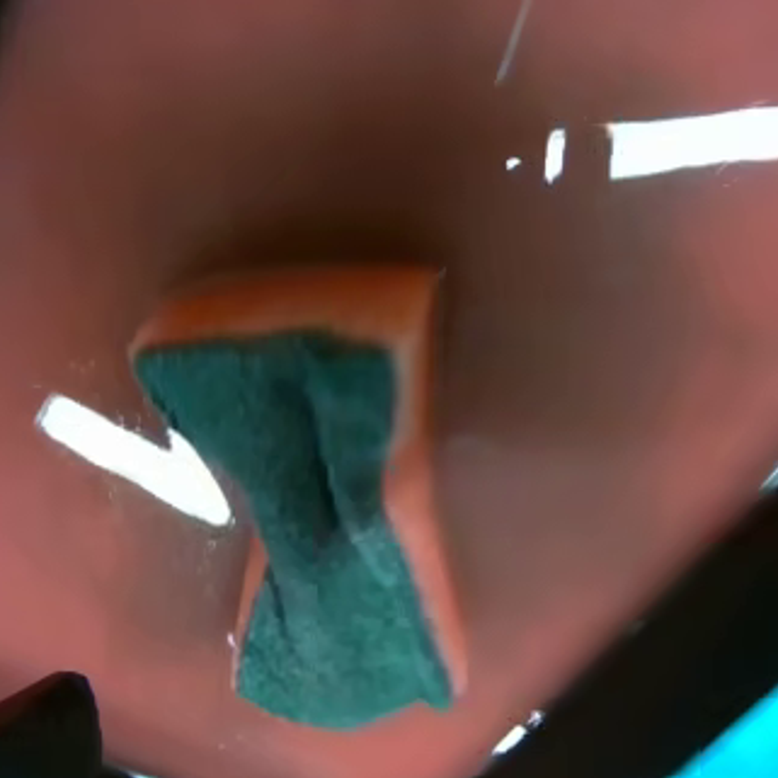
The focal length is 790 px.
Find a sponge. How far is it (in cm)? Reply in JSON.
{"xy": [282, 355], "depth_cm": 12.7}
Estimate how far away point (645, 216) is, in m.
0.148
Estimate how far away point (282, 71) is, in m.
0.133
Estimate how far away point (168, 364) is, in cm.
13.0
